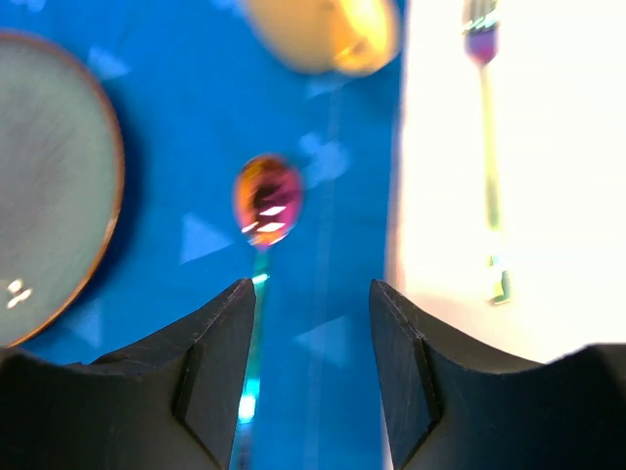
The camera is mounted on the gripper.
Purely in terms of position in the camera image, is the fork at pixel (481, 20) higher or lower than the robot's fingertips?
higher
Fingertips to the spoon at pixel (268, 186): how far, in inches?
3.6 inches
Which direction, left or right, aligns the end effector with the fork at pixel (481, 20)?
right
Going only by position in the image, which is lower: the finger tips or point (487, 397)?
point (487, 397)
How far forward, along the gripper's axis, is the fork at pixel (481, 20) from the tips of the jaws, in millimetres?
187 millimetres
